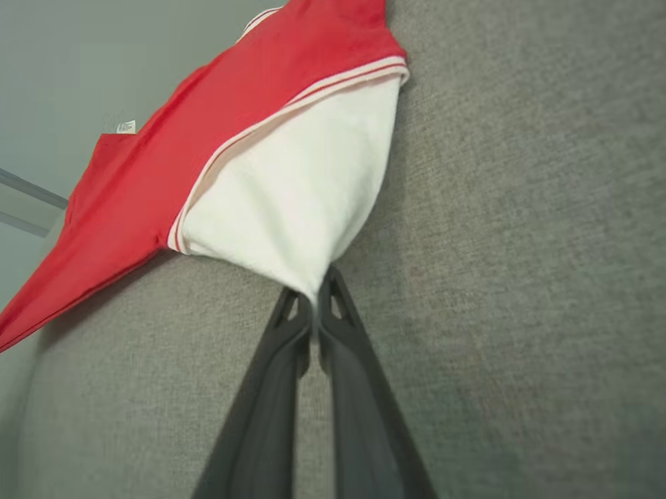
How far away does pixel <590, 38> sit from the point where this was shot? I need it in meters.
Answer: roughly 0.123 meters
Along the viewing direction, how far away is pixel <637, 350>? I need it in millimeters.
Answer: roughly 89 millimeters
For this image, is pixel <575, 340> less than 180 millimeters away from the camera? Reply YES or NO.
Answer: YES
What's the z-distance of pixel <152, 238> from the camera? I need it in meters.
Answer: roughly 0.222 meters
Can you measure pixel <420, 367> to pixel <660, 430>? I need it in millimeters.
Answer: roughly 58 millimeters
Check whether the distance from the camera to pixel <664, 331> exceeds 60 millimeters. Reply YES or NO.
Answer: YES
